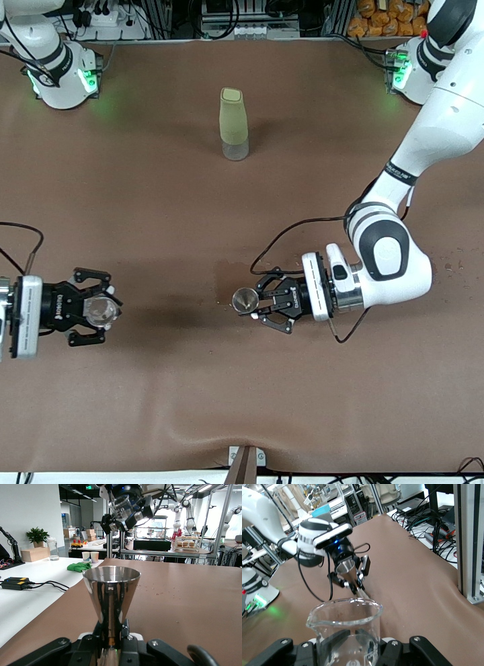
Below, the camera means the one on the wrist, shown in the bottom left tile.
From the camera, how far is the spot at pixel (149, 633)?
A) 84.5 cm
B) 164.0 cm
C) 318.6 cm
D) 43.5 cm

D) 43.5 cm

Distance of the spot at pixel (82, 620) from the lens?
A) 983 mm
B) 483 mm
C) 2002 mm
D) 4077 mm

B) 483 mm

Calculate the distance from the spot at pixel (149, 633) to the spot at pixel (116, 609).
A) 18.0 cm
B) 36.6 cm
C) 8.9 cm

B) 36.6 cm

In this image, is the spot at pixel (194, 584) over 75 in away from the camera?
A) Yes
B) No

B) No

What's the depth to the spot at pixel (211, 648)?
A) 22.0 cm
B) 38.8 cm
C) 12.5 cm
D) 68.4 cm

B) 38.8 cm

